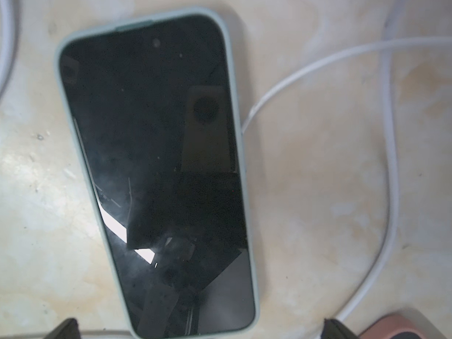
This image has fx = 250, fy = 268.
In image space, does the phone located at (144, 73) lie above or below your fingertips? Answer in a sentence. In the camera image, the phone located at (144, 73) is above the fingertips.
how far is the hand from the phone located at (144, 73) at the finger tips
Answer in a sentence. Distance from the claw tips to the phone located at (144, 73) is estimated at 99 mm.
